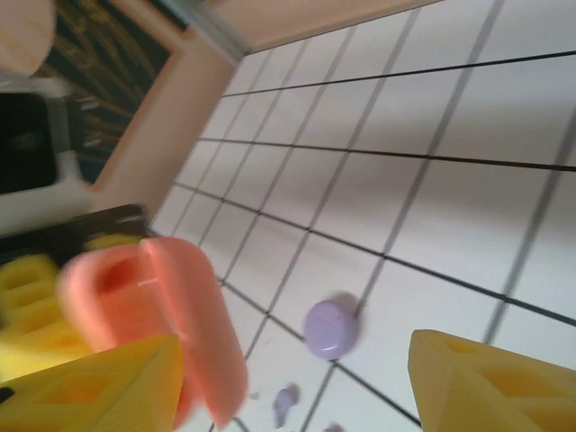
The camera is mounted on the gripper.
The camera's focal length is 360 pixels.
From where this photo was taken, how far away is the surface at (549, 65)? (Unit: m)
0.283 m
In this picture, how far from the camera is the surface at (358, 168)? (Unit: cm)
37.7 cm
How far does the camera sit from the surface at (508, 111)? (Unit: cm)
29.0 cm
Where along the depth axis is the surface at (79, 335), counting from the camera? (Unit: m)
0.106 m
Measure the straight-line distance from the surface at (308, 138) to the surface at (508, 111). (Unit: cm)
23.2 cm
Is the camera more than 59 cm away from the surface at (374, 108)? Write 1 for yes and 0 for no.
0
